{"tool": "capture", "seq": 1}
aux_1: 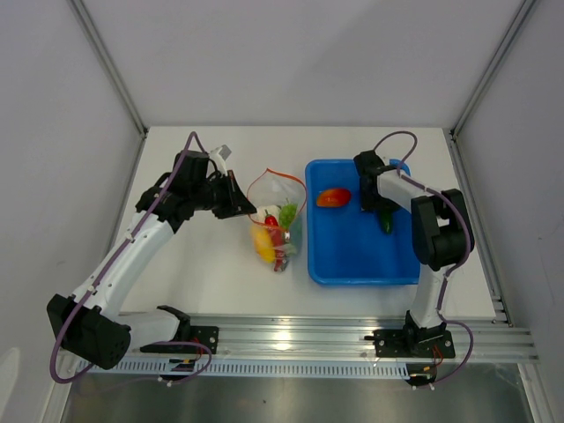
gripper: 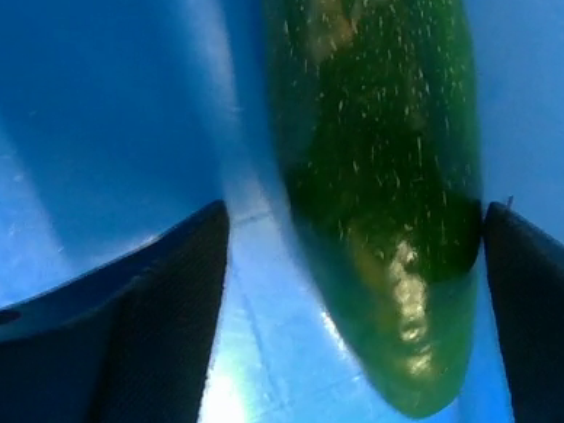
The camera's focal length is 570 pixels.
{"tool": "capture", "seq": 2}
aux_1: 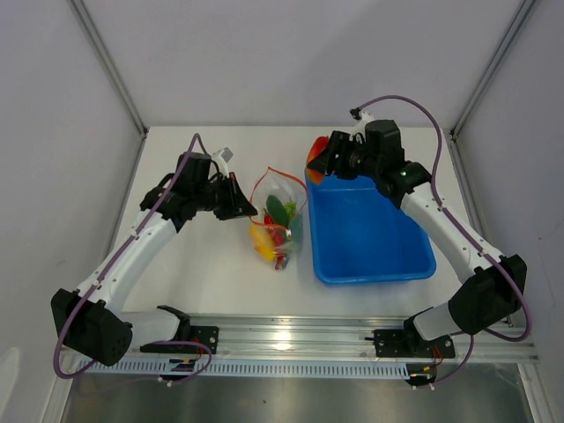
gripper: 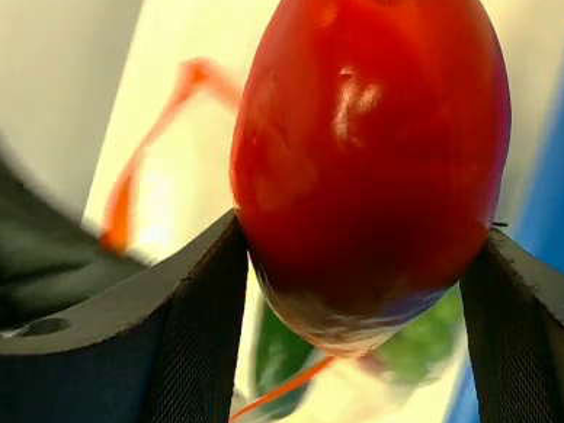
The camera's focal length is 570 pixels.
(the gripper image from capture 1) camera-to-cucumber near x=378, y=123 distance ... 4.2 inches
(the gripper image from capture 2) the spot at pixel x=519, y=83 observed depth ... 15.4 inches
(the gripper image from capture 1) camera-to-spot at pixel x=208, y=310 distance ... 5.2 inches
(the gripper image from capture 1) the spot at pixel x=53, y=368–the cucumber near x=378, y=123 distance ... 2.7 inches
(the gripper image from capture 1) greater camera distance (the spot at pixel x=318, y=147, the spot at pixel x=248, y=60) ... the spot at pixel x=248, y=60
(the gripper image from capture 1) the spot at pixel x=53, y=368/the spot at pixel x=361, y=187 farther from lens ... the spot at pixel x=361, y=187
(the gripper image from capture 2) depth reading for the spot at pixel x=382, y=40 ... 3.6 inches
